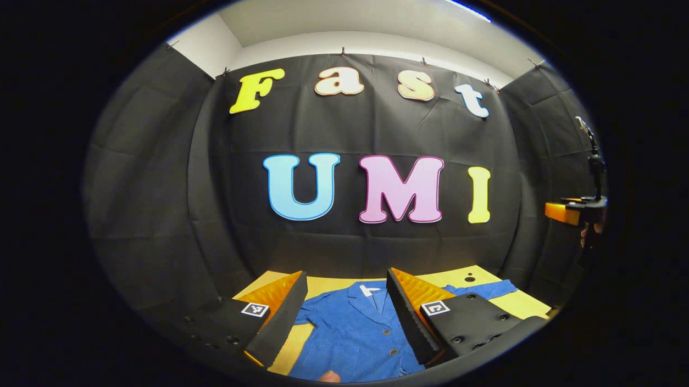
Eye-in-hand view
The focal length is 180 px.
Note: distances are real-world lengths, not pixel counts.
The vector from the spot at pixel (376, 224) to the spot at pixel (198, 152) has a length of 1025mm.
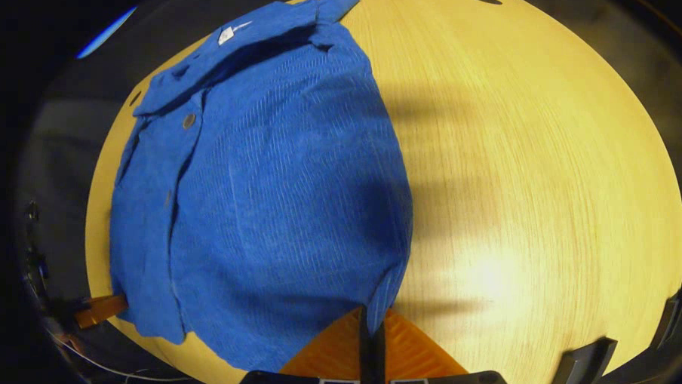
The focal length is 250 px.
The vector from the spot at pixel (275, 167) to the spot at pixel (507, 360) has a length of 231mm.
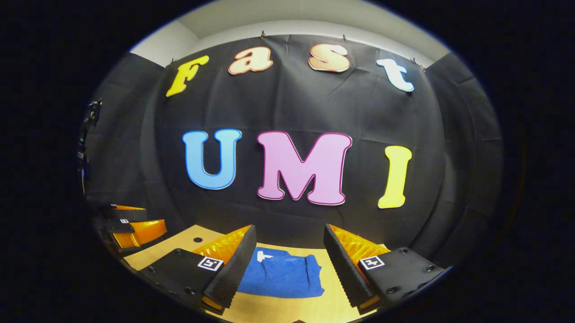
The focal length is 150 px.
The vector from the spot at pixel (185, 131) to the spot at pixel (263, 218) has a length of 663mm.
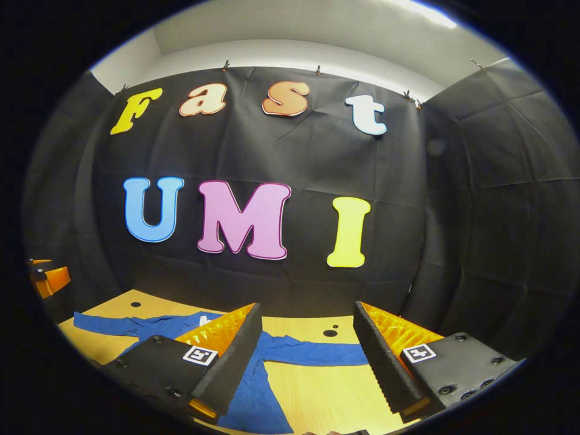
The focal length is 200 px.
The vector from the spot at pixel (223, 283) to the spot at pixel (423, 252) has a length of 992mm.
